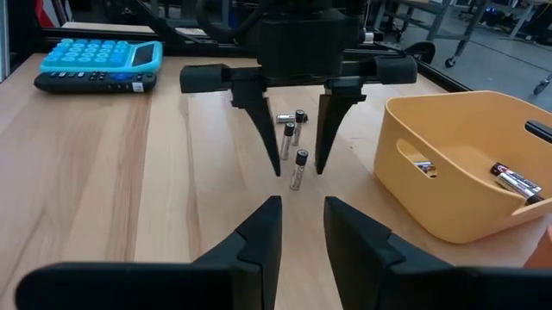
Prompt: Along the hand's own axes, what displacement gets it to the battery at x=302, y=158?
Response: right 0.4 inches; down 1.3 inches; forward 5.4 inches

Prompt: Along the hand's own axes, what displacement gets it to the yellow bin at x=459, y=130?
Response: right 8.6 inches; down 1.5 inches; forward 9.6 inches

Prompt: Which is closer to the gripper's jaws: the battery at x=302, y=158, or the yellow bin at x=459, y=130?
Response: the battery

